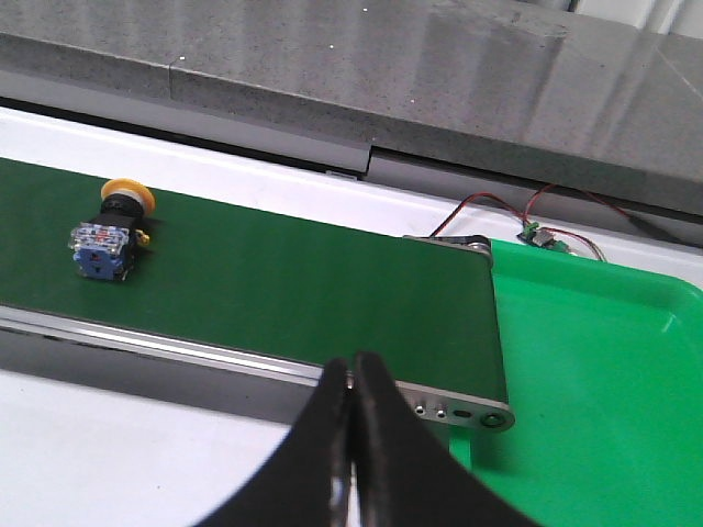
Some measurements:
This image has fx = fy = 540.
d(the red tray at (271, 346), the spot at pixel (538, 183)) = Not in this picture.
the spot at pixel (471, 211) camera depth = 24.6 inches.
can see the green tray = Yes.
